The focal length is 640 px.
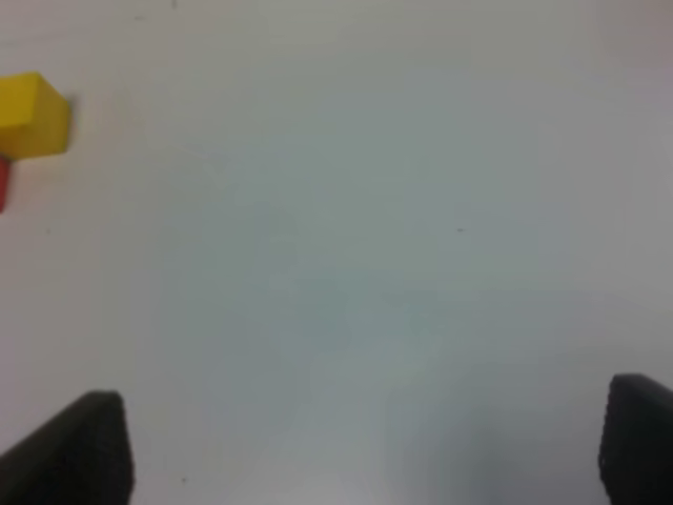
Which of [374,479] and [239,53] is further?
[239,53]

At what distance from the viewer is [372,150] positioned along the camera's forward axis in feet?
1.193

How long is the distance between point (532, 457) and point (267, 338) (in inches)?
5.52

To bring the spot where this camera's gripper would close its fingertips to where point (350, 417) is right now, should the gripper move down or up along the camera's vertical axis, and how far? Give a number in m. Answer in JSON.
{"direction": "down", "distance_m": 0.050}

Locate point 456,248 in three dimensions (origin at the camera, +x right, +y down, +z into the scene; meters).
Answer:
(0.062, -0.002, 0.336)

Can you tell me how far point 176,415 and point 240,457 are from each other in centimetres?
4.0

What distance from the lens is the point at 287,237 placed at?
35.3 centimetres

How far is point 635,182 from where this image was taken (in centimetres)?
33.4

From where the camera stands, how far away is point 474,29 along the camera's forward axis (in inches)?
14.94

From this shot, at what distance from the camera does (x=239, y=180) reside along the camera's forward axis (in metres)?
0.370

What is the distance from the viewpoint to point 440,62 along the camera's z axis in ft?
1.233

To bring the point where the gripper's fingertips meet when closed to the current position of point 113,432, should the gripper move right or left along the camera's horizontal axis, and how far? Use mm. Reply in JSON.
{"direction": "left", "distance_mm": 41}

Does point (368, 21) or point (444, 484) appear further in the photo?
point (368, 21)

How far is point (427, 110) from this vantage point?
367mm

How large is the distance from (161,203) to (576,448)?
253 mm

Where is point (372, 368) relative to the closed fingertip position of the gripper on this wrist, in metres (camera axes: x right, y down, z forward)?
(0.015, 0.028, 0.200)

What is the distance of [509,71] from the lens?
1.205 feet

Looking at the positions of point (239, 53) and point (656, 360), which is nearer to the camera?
point (656, 360)

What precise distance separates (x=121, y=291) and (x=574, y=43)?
28.9cm

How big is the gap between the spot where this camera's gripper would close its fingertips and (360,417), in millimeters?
199

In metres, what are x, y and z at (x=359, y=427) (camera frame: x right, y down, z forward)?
(0.010, 0.084, 0.311)

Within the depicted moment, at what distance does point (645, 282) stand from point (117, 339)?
10.67 inches

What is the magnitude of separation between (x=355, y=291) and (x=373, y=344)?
3.0 cm

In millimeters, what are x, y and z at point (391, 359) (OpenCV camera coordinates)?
(27, 53, 321)

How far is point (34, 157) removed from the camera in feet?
1.285
